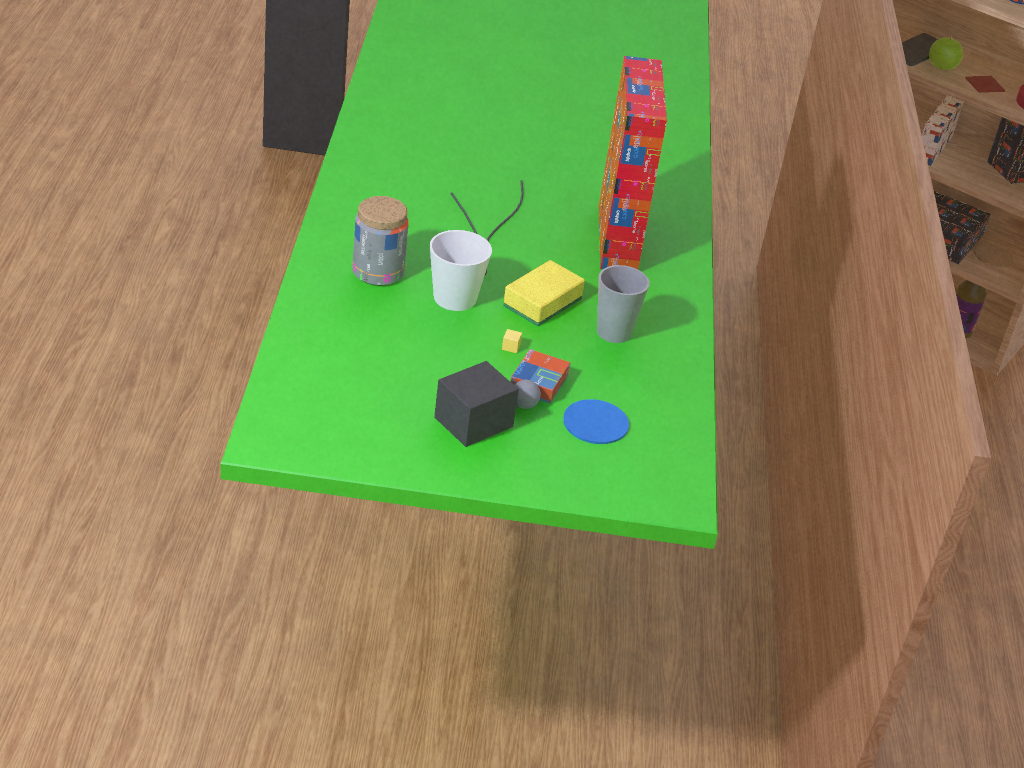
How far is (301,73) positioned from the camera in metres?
4.17

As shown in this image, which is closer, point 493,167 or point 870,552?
point 870,552

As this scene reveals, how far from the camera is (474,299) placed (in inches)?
96.60

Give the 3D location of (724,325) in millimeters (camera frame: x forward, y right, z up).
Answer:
(3924, 498, 137)

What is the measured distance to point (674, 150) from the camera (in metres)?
2.89

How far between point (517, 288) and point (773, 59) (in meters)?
2.81

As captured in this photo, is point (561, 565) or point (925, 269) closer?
point (925, 269)

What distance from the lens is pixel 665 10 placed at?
3313 mm

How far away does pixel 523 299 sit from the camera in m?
2.44

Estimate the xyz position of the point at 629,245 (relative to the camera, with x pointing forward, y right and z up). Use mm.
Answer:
(2549, 179, 211)

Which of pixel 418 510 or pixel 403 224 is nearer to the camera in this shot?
pixel 403 224

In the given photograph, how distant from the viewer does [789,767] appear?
2.86 m

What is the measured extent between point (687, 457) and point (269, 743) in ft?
3.29

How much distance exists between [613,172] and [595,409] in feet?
1.38

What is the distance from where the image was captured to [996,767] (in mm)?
2967

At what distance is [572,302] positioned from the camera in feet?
8.18

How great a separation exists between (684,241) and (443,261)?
1.532 ft
